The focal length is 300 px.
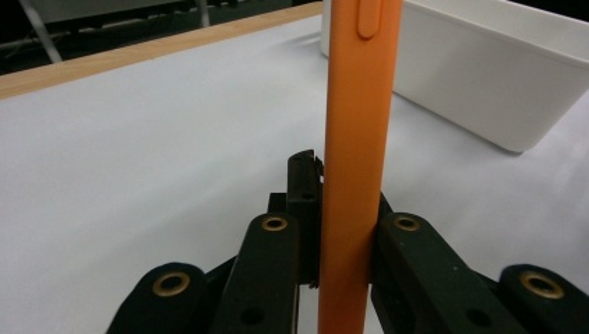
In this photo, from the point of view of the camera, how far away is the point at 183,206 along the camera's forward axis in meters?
0.218

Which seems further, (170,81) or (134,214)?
(170,81)

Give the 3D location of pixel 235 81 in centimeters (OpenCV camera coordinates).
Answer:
(-6.7, -9.6, 34.2)

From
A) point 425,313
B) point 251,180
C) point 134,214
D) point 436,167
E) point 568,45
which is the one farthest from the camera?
point 568,45

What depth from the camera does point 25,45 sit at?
1481 millimetres

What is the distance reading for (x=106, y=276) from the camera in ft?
0.588

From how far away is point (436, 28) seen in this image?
0.272m

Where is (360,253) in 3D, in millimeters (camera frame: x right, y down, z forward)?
(17, 22, 78)

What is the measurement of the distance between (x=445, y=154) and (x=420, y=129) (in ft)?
0.125

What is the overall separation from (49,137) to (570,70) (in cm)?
41.7

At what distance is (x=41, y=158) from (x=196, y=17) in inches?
83.76

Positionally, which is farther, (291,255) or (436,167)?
(436,167)

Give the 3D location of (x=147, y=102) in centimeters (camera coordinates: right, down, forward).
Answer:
(-14.8, -6.5, 30.4)

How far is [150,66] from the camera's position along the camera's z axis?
35.4cm

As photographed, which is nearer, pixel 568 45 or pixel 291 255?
pixel 291 255

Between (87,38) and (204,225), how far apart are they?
2.066 m

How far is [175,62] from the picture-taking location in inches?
14.37

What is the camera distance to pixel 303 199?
3.41 inches

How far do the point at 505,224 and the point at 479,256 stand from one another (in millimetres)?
42

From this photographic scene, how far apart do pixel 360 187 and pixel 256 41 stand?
1.304ft

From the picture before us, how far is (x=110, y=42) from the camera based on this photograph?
1739 mm

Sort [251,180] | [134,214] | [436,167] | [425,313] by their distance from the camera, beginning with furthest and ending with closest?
[436,167]
[251,180]
[134,214]
[425,313]

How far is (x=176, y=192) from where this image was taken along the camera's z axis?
227 mm
